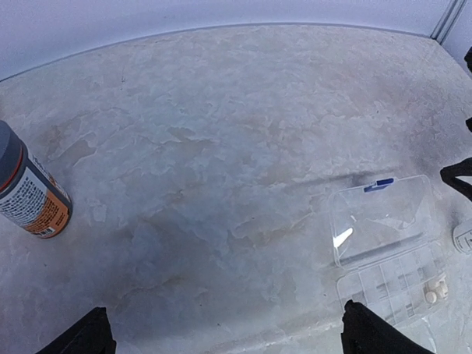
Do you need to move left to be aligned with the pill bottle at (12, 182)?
yes
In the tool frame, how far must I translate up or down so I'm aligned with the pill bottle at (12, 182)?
0.027m up
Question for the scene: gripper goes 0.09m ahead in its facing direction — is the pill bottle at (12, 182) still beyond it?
no
